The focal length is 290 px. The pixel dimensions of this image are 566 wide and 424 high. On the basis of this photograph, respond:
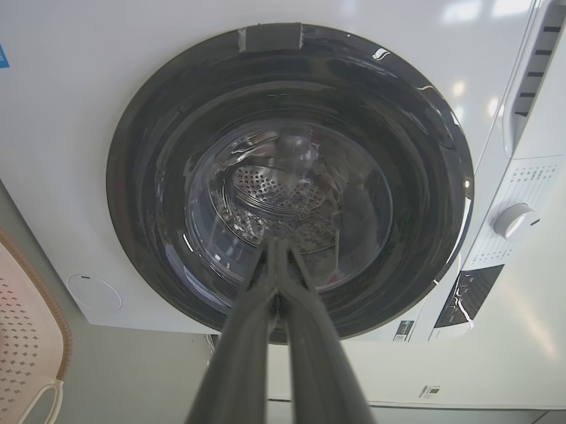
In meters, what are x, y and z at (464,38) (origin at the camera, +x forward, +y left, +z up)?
(0.270, -0.175, 0.168)

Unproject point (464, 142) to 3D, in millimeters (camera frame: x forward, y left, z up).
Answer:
(302, -191, 73)

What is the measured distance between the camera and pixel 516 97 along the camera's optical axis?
0.30 metres

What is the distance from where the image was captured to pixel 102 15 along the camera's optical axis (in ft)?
0.91

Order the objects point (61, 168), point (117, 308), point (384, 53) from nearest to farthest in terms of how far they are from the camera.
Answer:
point (384, 53), point (61, 168), point (117, 308)

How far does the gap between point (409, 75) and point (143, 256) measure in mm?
401

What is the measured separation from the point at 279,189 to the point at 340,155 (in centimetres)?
10.3

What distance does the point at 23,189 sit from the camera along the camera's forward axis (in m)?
0.39

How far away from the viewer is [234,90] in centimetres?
29.3

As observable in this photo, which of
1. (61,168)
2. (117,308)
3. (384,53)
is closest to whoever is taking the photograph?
(384,53)

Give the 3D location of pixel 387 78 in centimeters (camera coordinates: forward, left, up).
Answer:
(27.3, -10.0, 12.9)

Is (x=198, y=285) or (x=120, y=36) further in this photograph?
(x=198, y=285)

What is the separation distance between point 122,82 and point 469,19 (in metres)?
0.36

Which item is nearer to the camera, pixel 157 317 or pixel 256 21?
pixel 256 21

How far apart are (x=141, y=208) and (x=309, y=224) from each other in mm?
238

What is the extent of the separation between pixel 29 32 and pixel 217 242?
33.5 cm

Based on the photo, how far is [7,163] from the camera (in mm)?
366

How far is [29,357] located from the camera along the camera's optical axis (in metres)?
0.38

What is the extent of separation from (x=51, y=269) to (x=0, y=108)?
0.28 meters

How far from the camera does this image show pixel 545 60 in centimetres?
27.6

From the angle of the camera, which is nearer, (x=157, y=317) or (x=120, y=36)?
(x=120, y=36)

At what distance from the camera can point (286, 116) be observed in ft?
1.04

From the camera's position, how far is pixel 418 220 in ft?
1.21
